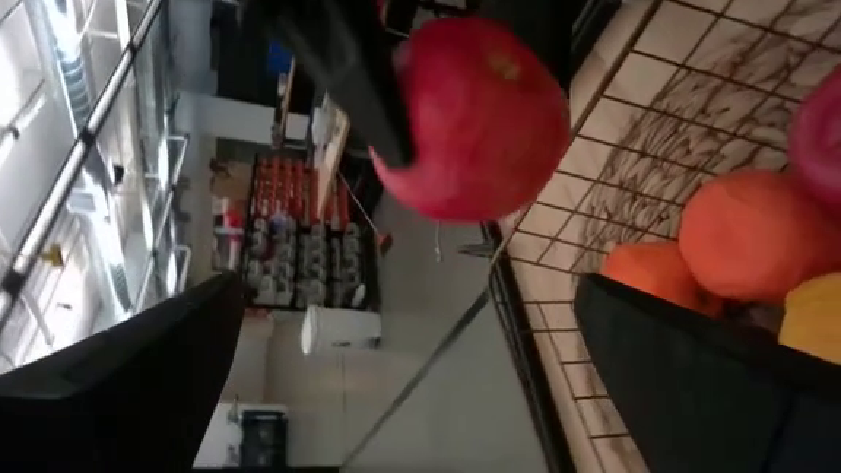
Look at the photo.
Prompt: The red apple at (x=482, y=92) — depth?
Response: 14.7 cm.

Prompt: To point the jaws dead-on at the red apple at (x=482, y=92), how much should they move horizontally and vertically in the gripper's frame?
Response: 2.2 cm to the right, 4.1 cm up.

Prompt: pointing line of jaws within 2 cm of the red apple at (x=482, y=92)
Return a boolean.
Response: False

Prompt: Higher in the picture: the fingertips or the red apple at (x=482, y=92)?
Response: The red apple at (x=482, y=92).

